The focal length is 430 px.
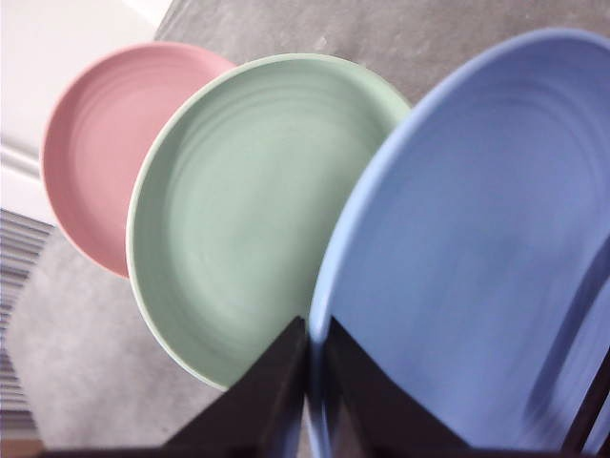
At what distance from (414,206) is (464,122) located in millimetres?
30

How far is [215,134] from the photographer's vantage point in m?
0.232

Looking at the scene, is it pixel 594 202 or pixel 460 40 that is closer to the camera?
pixel 594 202

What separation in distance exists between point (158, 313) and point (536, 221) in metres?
0.185

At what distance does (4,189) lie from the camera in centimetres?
126.2

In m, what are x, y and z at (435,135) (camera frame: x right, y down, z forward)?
(0.037, -0.028, 0.129)

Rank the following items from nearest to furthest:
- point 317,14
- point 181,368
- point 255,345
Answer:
point 255,345 → point 181,368 → point 317,14

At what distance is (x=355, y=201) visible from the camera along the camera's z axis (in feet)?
0.357

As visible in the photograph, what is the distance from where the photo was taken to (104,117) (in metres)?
0.349

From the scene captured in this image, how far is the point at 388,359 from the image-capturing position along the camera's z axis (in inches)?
5.66

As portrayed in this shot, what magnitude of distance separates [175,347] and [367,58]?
31.7 centimetres

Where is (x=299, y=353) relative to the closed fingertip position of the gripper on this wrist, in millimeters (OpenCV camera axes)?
(-4, -1, -24)

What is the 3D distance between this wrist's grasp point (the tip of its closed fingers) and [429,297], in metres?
0.049

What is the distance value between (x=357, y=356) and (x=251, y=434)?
3.3 centimetres

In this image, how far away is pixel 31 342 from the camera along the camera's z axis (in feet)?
2.194

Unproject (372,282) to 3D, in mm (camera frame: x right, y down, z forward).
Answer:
(18, 17, 133)

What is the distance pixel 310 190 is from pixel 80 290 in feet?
1.639

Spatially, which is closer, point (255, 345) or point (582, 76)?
point (582, 76)

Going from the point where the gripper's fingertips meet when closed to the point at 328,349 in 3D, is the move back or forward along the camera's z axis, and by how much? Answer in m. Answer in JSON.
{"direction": "back", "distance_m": 0.021}

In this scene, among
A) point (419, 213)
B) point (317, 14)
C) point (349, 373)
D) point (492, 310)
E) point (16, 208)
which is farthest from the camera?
point (16, 208)

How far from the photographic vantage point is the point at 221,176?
24.2 centimetres

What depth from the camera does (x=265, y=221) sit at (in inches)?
10.22

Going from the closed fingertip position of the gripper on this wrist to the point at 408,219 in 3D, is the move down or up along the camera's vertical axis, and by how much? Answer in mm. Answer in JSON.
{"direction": "up", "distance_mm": 32}

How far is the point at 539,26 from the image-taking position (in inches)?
12.44

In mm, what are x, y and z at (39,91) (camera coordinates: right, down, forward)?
(-794, -397, 1253)

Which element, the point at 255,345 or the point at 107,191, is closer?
the point at 255,345
